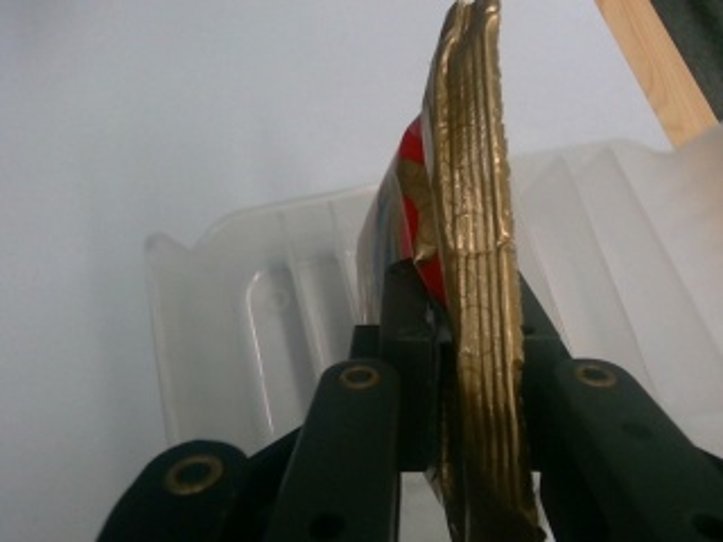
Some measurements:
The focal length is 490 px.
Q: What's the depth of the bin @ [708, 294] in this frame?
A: around 8.5 inches
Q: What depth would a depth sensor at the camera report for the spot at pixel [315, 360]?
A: around 9.8 inches
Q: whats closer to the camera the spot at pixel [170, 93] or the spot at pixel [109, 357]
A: the spot at pixel [109, 357]
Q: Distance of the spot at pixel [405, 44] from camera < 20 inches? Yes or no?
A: yes
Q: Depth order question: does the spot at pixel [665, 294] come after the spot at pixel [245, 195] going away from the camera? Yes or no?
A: no
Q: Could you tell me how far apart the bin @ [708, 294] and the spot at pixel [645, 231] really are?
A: around 1.6 inches
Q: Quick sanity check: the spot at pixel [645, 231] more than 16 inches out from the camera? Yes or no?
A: no
